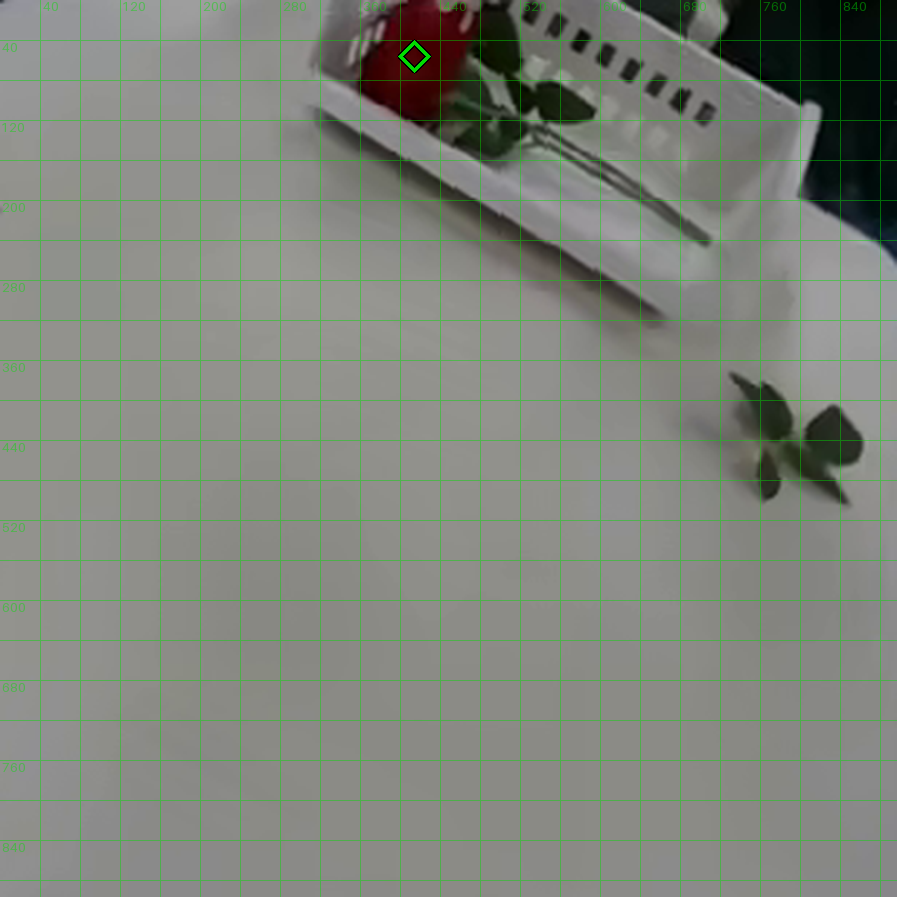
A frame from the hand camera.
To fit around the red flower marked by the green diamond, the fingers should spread six centimetres.
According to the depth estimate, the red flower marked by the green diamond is eighty-two centimetres from the camera.
